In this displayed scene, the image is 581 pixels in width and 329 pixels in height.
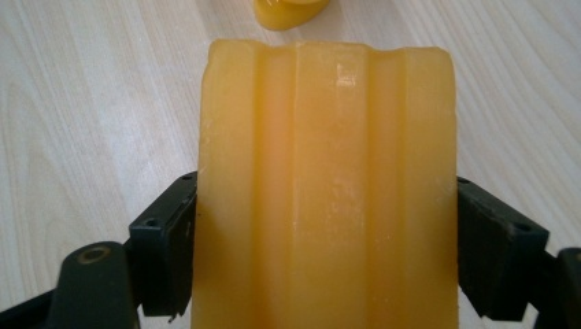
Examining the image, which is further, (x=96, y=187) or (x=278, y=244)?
(x=96, y=187)

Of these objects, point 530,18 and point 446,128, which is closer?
point 446,128

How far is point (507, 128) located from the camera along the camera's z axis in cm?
16.9

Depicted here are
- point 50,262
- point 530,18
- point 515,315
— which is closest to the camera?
point 515,315

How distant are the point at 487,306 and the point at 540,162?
0.462 feet

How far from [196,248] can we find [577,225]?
0.20m

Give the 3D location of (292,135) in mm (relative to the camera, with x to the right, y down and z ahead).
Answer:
(1, -7, 74)

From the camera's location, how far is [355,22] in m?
0.18

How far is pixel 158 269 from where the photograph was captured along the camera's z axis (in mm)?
64

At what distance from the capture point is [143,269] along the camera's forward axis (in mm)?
64

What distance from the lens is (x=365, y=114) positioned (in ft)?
0.25

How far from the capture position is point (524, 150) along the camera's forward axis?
6.58 inches

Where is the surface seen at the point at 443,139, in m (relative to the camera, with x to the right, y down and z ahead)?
(0.039, -0.006, 0.076)

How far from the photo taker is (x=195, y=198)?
0.08m

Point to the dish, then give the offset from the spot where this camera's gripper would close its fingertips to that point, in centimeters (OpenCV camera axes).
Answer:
(288,14), offset (-1.0, -8.8, 4.9)

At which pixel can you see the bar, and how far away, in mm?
(329, 185), 73 mm

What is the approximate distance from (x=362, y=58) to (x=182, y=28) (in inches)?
5.51

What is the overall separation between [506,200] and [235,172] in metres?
0.16

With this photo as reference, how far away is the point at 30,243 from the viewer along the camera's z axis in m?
0.15
